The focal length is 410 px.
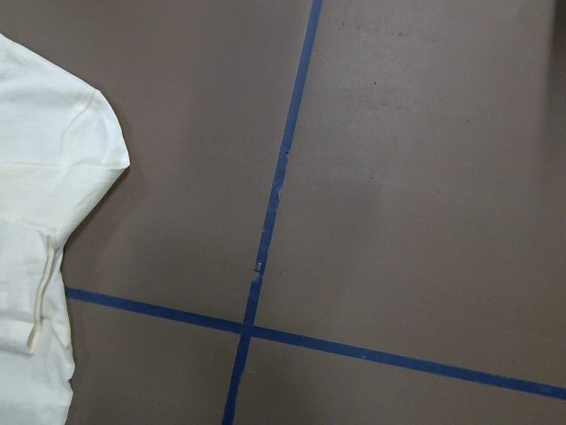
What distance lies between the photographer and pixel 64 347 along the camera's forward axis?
1.247 feet

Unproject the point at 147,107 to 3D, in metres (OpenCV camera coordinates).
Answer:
(-0.140, -0.106, 0.419)

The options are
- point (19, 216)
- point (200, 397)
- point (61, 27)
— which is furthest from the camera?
point (61, 27)

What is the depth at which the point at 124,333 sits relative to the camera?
1.262 ft

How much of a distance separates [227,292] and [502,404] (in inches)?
10.71

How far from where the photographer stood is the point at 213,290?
38.9 centimetres

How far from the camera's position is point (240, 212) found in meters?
0.400

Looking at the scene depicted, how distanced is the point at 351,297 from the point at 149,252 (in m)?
0.198

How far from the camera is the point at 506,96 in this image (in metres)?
0.413

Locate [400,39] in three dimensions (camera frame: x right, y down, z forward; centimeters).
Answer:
(12.0, -17.8, 42.4)

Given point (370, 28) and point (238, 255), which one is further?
point (370, 28)

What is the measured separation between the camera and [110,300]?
0.390 meters

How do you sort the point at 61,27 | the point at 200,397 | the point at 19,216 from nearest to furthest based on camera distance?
the point at 200,397 < the point at 19,216 < the point at 61,27

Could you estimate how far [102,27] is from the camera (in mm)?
432

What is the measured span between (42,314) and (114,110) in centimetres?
21.1

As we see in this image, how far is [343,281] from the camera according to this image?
0.389 meters

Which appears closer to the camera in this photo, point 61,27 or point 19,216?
point 19,216

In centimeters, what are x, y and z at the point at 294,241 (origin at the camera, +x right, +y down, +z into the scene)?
(1.0, 2.9, 39.5)

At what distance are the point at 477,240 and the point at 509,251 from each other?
0.106 feet

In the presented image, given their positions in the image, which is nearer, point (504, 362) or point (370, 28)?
point (504, 362)

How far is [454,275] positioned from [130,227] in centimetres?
31.5

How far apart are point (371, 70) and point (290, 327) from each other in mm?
269

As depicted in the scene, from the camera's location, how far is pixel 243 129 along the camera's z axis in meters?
0.413
